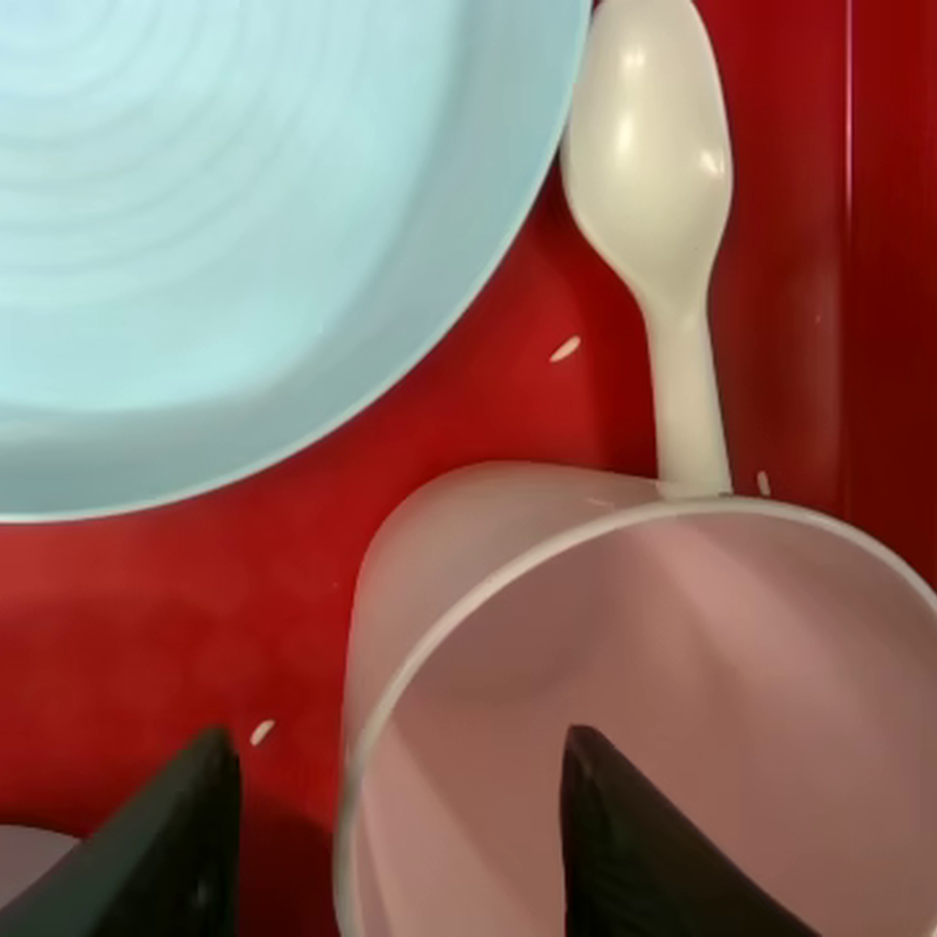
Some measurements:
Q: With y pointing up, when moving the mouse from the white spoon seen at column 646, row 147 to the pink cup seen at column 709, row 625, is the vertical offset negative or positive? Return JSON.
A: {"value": "negative"}
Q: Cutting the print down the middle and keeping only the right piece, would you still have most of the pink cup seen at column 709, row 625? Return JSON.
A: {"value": "yes"}
